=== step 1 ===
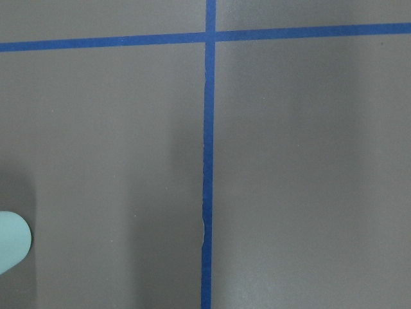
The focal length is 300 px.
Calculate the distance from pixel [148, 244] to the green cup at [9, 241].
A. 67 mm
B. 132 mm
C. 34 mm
B
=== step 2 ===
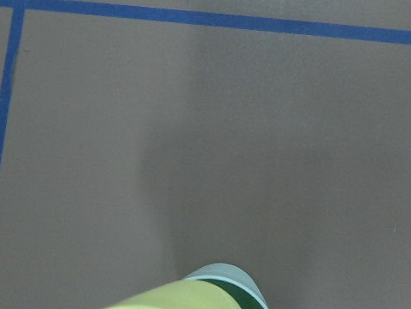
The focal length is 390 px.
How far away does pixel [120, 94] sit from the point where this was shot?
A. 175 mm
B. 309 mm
B
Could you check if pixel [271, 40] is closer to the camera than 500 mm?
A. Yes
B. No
A
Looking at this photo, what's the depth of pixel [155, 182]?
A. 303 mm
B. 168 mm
A
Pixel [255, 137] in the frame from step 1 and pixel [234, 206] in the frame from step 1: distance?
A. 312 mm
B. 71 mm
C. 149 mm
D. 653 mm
B
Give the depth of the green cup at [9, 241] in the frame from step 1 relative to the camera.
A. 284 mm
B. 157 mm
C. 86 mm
A
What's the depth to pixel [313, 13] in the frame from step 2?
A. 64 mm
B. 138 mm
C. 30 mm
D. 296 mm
D
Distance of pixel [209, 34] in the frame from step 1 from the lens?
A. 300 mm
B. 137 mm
A
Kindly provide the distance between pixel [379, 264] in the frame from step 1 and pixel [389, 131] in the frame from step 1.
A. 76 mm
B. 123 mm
B
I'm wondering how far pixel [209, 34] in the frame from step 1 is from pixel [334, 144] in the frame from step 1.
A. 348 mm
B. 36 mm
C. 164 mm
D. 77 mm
C
